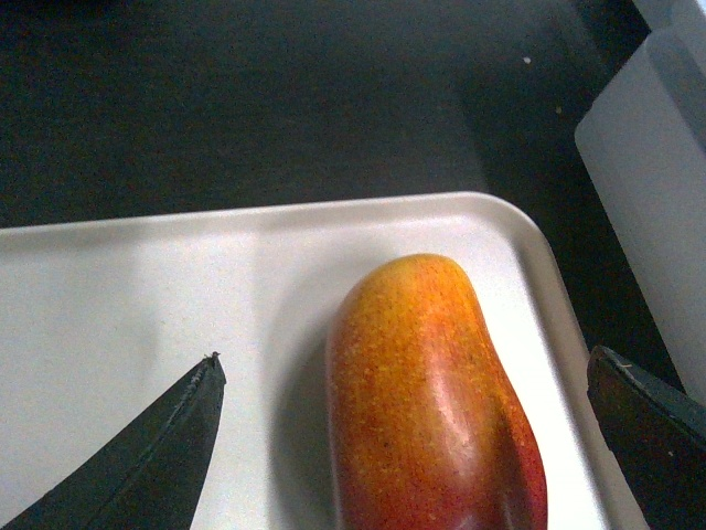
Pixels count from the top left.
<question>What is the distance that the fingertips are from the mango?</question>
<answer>0.7 inches</answer>
